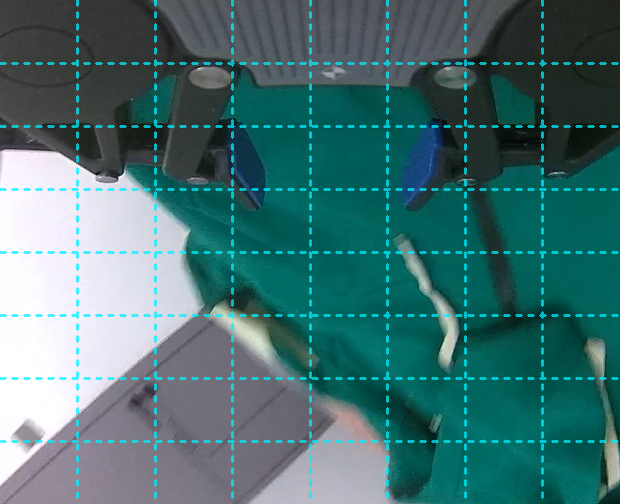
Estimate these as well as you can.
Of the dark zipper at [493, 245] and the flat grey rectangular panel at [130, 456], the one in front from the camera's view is the dark zipper.
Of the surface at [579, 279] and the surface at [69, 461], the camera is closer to the surface at [579, 279].
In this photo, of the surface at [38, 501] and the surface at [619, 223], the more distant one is the surface at [38, 501].
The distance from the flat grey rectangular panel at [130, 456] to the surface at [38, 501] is 427 mm.
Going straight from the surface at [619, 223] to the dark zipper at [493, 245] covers 92 mm.
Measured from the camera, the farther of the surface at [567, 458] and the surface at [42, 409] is the surface at [42, 409].
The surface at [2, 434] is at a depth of 979 mm.
